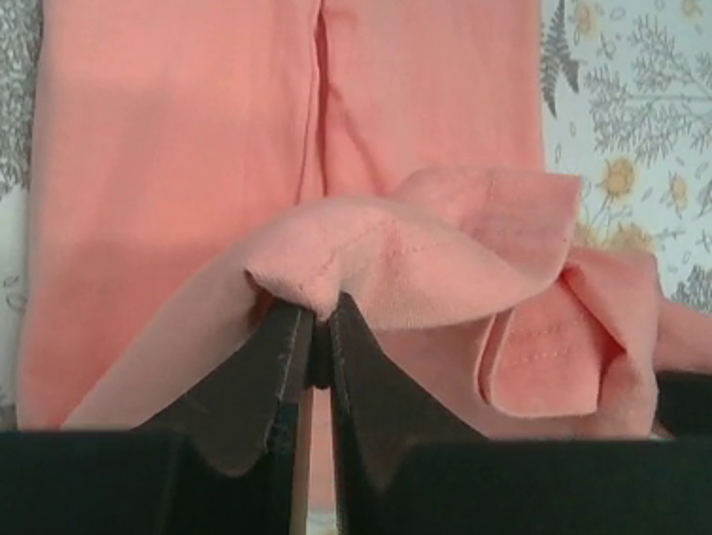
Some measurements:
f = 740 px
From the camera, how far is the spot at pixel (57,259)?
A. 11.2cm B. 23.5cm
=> B. 23.5cm
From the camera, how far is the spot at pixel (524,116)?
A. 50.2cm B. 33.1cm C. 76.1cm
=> B. 33.1cm
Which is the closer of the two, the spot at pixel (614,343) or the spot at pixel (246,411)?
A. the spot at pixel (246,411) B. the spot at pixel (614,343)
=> A. the spot at pixel (246,411)
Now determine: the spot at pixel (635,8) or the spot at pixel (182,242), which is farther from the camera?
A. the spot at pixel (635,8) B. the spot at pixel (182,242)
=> A. the spot at pixel (635,8)
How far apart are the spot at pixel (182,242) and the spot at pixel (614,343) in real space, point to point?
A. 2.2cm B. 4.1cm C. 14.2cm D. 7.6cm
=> C. 14.2cm
